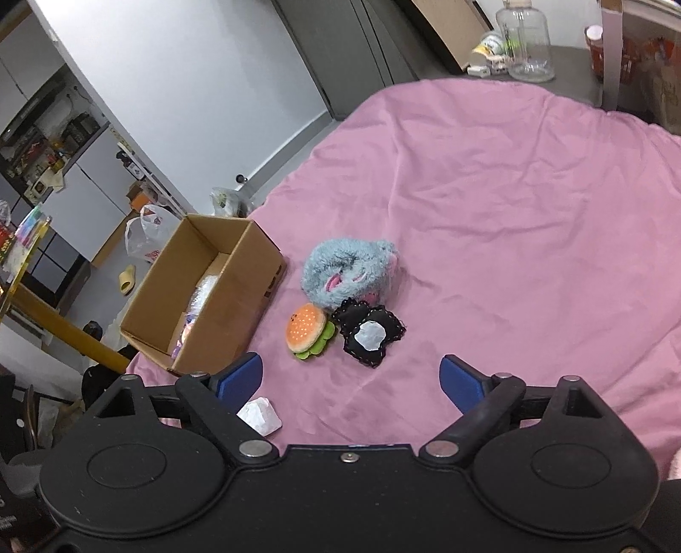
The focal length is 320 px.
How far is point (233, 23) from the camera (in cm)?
99.4
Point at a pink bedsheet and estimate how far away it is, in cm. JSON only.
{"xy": [530, 210], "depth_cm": 31.1}
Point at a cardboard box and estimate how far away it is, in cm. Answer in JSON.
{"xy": [233, 312], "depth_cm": 33.9}
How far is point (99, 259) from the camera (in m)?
1.900
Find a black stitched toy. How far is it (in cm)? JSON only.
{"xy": [367, 329], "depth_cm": 28.5}
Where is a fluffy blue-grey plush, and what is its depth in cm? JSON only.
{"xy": [344, 267], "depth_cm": 30.7}
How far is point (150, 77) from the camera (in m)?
0.881
